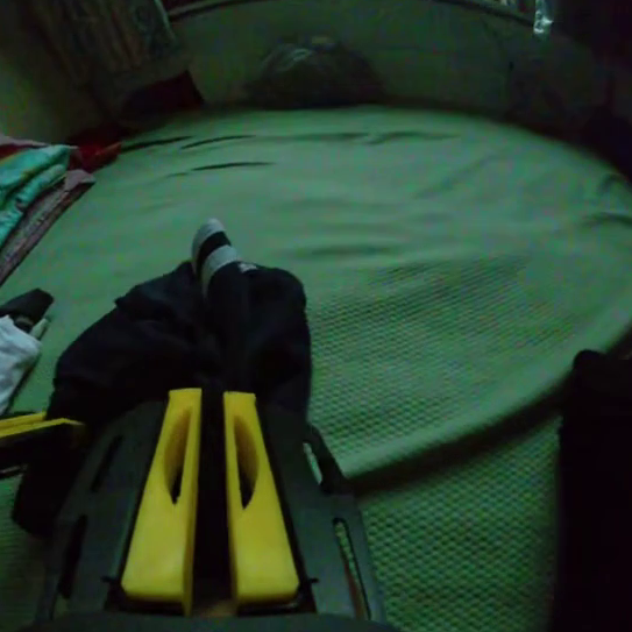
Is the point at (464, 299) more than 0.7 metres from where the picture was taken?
No

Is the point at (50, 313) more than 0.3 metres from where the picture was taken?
Yes

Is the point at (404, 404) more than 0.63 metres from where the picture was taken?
No

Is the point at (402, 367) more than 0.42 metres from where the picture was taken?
No

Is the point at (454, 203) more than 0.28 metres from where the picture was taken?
Yes

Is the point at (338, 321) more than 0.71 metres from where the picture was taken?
No

